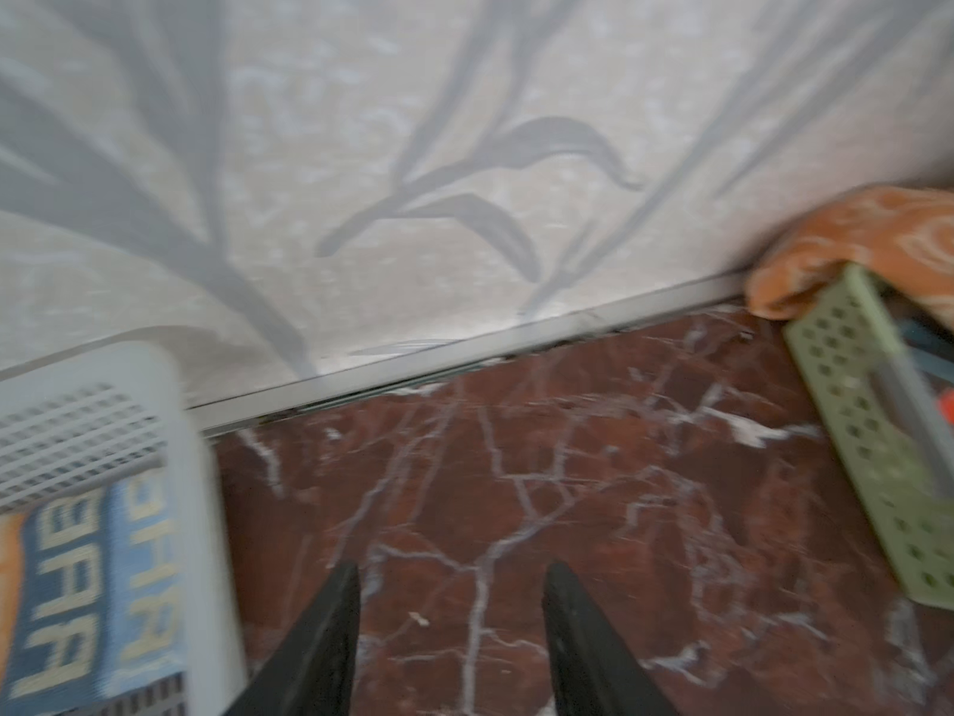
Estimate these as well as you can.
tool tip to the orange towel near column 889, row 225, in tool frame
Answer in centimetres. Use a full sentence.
Your fingertips get to the orange towel near column 889, row 225 if you move the hand 30.1 cm to the right, 4.0 cm up and 21.6 cm forward.
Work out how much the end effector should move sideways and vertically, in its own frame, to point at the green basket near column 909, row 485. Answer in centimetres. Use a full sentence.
It's 29.1 cm to the right and 9.4 cm down in the gripper's frame.
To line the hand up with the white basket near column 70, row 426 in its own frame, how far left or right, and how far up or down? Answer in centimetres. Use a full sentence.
It's 25.2 cm to the left and 7.1 cm down in the gripper's frame.
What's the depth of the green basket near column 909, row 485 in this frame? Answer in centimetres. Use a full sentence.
In camera coordinates, the green basket near column 909, row 485 has a depth of 25.3 cm.
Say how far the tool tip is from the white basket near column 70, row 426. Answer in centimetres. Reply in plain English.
Distance from the fingertips to the white basket near column 70, row 426: 30.8 cm.
